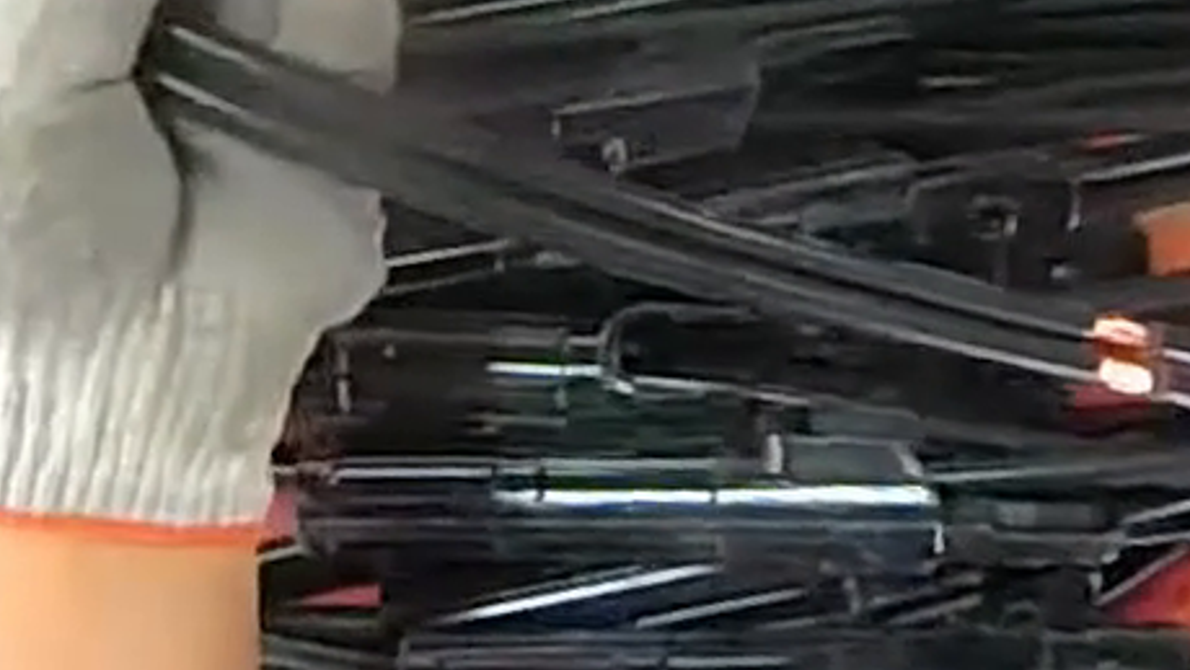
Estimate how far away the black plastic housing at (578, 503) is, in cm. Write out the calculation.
Opposite edges: (294, 499), (943, 503)
Real size ≈ 15.2 cm
Size in the image = √((943 - 294)² + (503 - 499)²) = 649 px
Focal length ≈ 1840 px
Distance = focal length × real size / size in the image = 1840 × 15.2 / 649 = 43.1 cm
